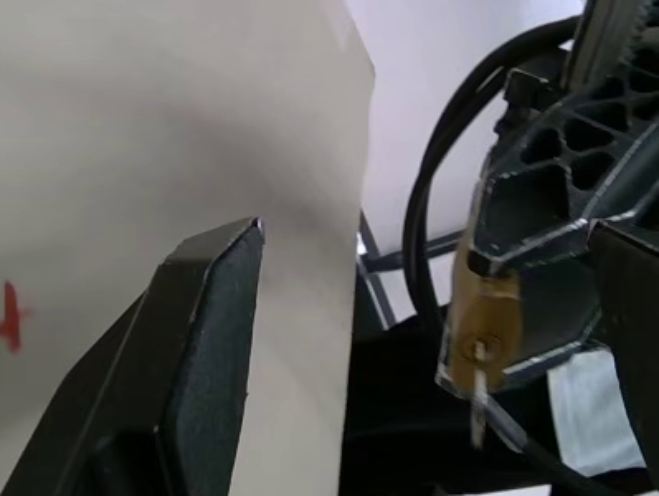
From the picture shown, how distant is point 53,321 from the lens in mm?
163

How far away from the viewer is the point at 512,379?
117mm

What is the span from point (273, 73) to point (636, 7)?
0.264m

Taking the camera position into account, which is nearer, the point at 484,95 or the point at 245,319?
the point at 245,319

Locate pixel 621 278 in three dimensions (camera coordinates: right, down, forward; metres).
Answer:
(0.042, 0.004, 0.092)

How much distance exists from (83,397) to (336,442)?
23.5cm

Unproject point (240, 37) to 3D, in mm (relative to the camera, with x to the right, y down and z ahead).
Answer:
(-46, -111, 338)

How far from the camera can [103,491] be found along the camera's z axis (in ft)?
0.208

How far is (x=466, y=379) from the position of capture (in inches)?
4.20

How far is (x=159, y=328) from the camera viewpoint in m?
0.074

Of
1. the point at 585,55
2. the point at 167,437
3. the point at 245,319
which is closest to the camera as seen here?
the point at 167,437

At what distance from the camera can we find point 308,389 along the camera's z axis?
0.282m

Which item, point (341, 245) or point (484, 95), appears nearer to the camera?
point (484, 95)

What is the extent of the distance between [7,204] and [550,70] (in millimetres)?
136

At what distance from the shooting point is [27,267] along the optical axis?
16.0 centimetres

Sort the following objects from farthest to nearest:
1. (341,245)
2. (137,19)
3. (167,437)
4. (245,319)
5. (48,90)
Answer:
(341,245) > (137,19) > (48,90) > (245,319) > (167,437)

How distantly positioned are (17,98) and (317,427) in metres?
0.175

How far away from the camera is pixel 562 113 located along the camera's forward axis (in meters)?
0.121

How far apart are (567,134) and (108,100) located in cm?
15.1

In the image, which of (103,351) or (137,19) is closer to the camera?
(103,351)

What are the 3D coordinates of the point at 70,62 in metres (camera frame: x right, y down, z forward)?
(-0.079, -0.057, 0.199)

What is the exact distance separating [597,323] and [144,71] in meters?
0.185

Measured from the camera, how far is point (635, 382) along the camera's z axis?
8.6 cm
